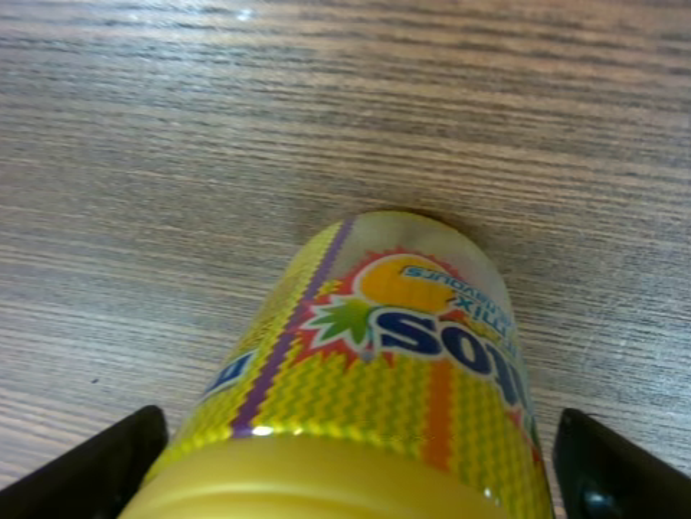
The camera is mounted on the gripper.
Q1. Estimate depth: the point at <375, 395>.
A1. 0.058 m

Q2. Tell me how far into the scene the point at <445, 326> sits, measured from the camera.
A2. 0.073 m

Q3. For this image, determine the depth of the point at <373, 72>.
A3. 0.101 m

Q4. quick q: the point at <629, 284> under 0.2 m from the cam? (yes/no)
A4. Yes

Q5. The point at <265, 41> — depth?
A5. 0.102 m

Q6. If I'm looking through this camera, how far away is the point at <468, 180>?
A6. 0.107 m

